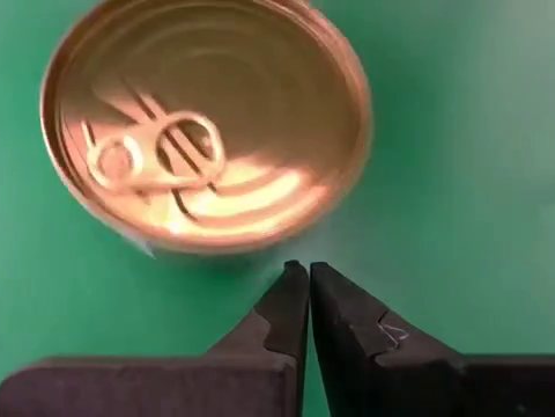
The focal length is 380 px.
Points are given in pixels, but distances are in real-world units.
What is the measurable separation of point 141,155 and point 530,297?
0.136 metres

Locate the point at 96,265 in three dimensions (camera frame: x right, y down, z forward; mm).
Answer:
(-57, 18, 116)

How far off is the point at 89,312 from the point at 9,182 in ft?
0.165

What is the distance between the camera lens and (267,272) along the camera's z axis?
12.1 centimetres

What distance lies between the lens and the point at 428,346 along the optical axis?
0.060 metres

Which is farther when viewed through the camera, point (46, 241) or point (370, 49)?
point (370, 49)

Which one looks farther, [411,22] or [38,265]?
[411,22]

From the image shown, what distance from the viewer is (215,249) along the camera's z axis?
0.104m

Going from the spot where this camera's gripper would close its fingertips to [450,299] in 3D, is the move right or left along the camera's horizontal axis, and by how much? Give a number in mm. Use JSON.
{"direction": "right", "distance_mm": 49}

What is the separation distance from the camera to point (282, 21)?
116 millimetres

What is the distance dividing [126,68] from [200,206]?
0.049m

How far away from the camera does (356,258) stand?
12.6cm

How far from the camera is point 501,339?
0.123m

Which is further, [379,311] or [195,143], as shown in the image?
[195,143]

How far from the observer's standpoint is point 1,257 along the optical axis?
4.44 inches

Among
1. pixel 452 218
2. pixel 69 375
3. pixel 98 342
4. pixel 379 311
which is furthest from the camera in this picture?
pixel 452 218

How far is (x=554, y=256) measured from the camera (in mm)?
135

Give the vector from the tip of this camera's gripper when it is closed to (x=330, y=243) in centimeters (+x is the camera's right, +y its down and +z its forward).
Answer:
(0.8, -0.8, 1.7)

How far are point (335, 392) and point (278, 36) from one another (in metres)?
0.101

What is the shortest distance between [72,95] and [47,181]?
0.030 meters

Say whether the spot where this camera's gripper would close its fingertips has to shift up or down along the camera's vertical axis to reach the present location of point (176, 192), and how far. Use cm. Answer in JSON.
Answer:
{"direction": "up", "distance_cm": 2.5}

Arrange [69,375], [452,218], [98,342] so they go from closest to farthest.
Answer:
[69,375], [98,342], [452,218]

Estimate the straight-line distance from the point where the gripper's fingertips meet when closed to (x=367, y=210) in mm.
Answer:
37

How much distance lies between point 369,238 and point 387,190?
0.77 inches

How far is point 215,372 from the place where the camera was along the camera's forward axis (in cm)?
3.5

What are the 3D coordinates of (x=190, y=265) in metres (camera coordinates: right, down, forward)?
(-0.028, 0.018, 0.120)

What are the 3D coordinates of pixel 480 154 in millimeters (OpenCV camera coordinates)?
(78, -21, 144)
